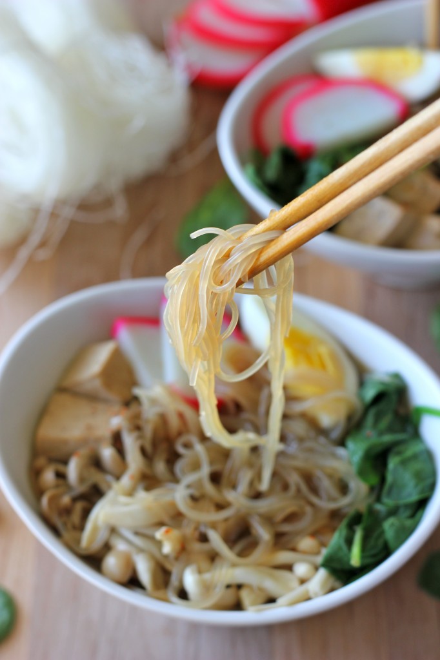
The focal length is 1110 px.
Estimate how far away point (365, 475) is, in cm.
35.8
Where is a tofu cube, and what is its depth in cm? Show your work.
Location: (73, 424)
Opposite edges: (35, 442), (117, 405)
Apparent size = √((117 − 35)² + (442 − 405)²) = 90 px
Physical size ≈ 3.0 cm
Distance from the camera = focal length × physical size / apparent size = 1110 × 3.0 / 90 = 37.0 cm
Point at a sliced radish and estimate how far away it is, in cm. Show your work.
Location: (340, 115)
Opposite edges: (282, 128), (405, 100)
Apparent size = √((405 − 282)² + (128 − 100)²) = 126 px
Physical size ≈ 5.0 cm
Distance from the camera = focal length × physical size / apparent size = 1110 × 5.0 / 126 = 44.0 cm
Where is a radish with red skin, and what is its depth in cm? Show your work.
Location: (157, 353)
Opposite edges: (112, 328), (220, 401)
Apparent size = √((220 − 112)² + (401 − 328)²) = 130 px
Physical size ≈ 4.5 cm
Distance from the camera = focal length × physical size / apparent size = 1110 × 4.5 / 130 = 38.4 cm
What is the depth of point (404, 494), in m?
0.350
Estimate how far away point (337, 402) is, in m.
0.370
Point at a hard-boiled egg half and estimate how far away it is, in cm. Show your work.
Location: (308, 364)
Opposite edges: (248, 296), (350, 413)
Apparent size = √((350 − 248)² + (413 − 296)²) = 155 px
Physical size ≈ 5.2 cm
Distance from the camera = focal length × physical size / apparent size = 1110 × 5.2 / 155 = 37.2 cm
